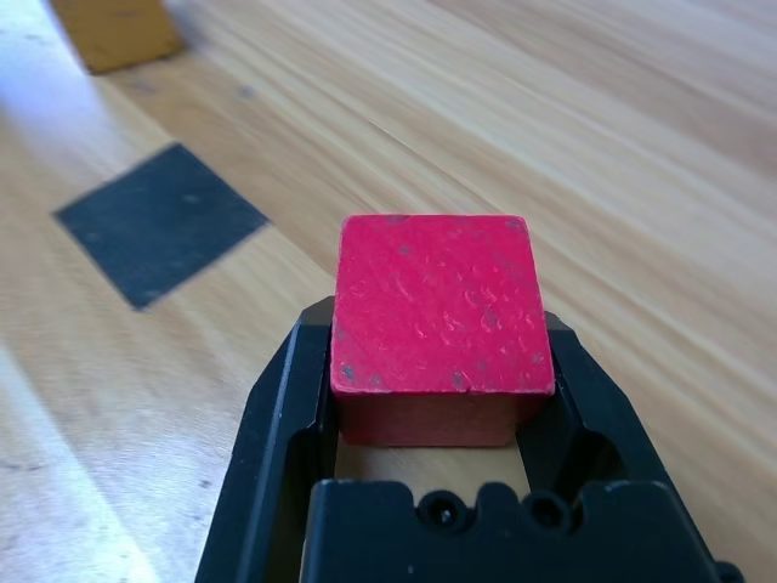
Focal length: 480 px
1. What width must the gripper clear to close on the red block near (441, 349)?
40 mm
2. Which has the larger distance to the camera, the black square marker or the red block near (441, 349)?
The black square marker
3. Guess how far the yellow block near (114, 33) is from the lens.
190 mm
